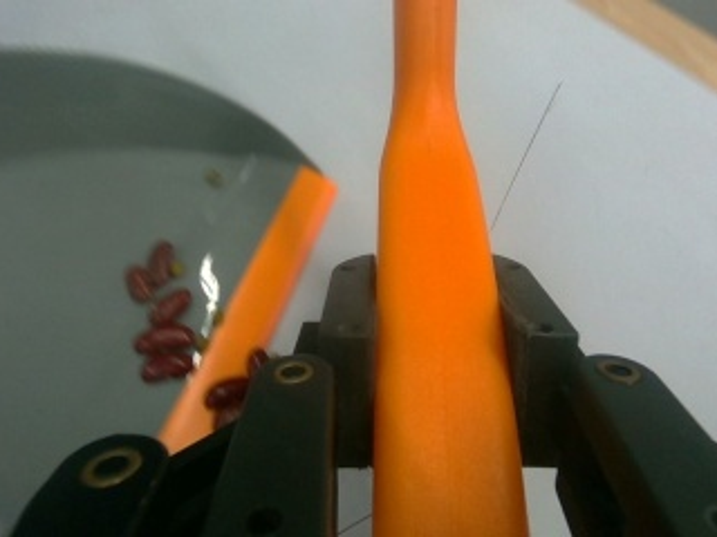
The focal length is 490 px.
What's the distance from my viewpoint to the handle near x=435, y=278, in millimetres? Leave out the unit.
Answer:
89
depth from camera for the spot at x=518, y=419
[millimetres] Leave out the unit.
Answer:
77
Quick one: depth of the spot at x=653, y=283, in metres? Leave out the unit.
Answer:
0.192
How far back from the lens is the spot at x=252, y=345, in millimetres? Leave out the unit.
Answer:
164
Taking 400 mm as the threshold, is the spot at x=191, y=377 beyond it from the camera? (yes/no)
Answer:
no
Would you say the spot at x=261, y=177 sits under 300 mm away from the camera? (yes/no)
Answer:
yes
